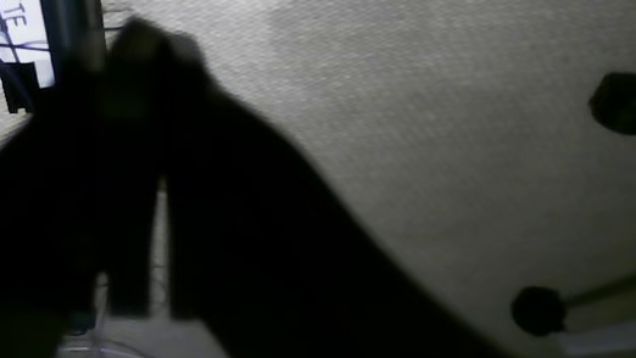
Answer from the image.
Is distance camera to the point at [423, 186] smaller than 0.52m?
Nope.

Relative to the camera, is the point at [414, 112] nearer than the point at [445, 278]?
Yep.

What's the camera's distance to the point at [547, 252]? A rough figure will do.
I'd estimate 1.07m.

How far from the camera would you say the point at [598, 164] is? A rough figure will do.
0.96m or so.

what is distance of the point at [497, 194] to the camera
A rough figure will do.
I'd estimate 0.97m.

